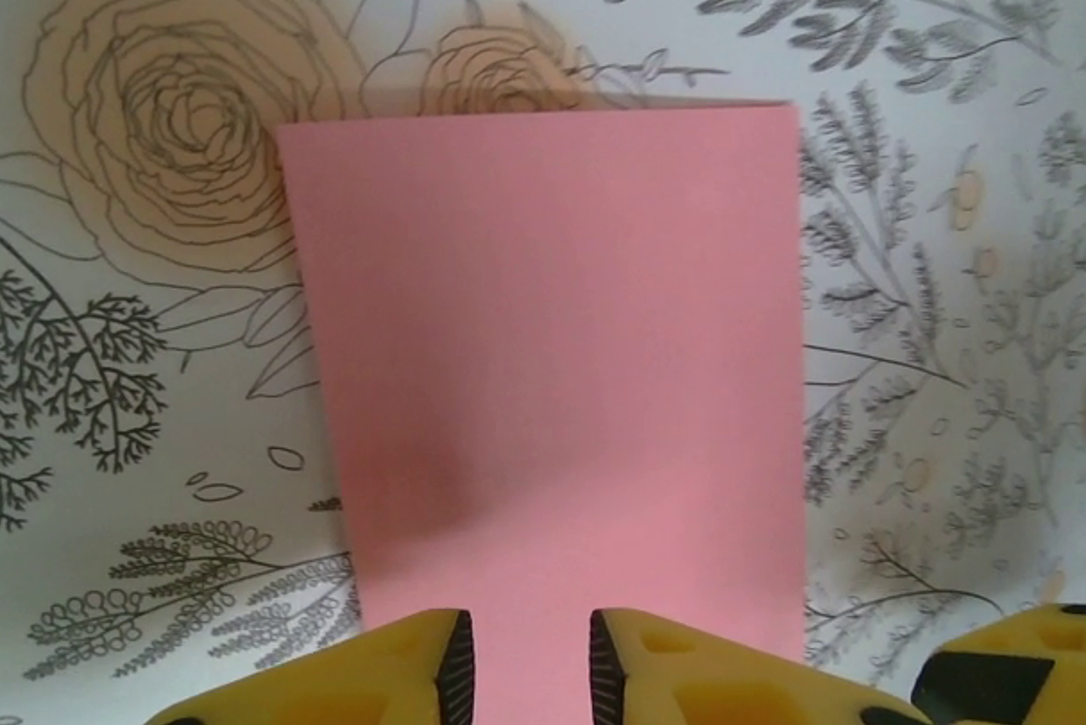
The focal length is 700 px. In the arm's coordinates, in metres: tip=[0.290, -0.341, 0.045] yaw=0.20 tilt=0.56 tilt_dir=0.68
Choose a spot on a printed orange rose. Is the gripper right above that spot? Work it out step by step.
Printed orange rose: pixel (491, 68)
Where the gripper would land: (454, 561)
Error right in the image ≈ 0.008 m
Error up in the image ≈ 0.078 m
Image right, in the arm's axes = (cos(yaw), sin(yaw)) = (cos(0.20), sin(0.20)) = (0.980, 0.199)
Image up, in the arm's axes = (-sin(yaw), cos(yaw)) = (-0.199, 0.980)
Move = error right * image right + error up * image up = 0.008 * (0.980, 0.199) + 0.078 * (-0.199, 0.980) = (-0.008, 0.078) m
Target = tip + move = (0.290, -0.341) + (-0.008, 0.078) = (0.282, -0.263) m
Distance to move = sqrt((-0.008)^2 + 0.078^2) = 0.078 m
Lined up (within 0.02 m)? 0.078 >= 0.02, so no
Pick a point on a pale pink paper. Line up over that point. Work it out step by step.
Pale pink paper: pixel (555, 299)
Where the gripper would land: (454, 561)
Error right in the image ≈ 0.019 m
Error up in the image ≈ 0.043 m
Image right, in the arm's axes = (cos(yaw), sin(yaw)) = (cos(0.20), sin(0.20)) = (0.980, 0.199)
Image up, in the arm's axes = (-sin(yaw), cos(yaw)) = (-0.199, 0.980)
Move = error right * image right + error up * image up = 0.019 * (0.980, 0.199) + 0.043 * (-0.199, 0.980) = (0.010, 0.046) m
Target = tip + move = (0.290, -0.341) + (0.010, 0.046) = (0.300, -0.295) m
Distance to move = sqrt(0.010^2 + 0.046^2) = 0.047 m
Lined up before moving (within 0.02 m)? 0.047 >= 0.02, so no
